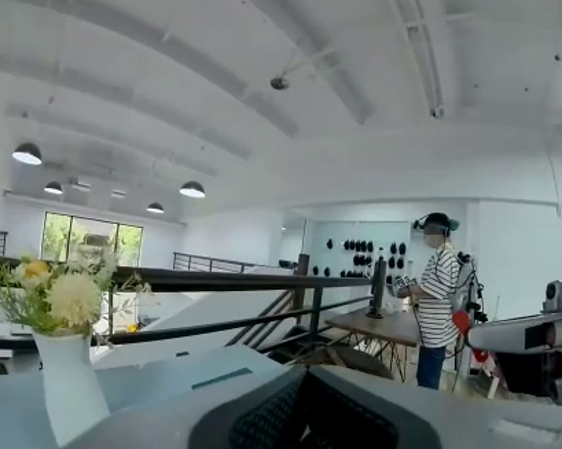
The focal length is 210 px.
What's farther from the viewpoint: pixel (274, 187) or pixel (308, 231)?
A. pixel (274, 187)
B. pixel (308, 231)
B

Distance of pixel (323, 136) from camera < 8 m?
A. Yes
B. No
A

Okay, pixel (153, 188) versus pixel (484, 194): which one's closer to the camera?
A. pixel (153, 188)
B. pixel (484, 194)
B

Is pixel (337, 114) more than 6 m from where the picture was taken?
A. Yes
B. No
B

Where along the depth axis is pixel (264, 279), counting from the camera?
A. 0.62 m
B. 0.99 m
B

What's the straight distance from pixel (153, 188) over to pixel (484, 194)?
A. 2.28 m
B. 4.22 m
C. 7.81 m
C

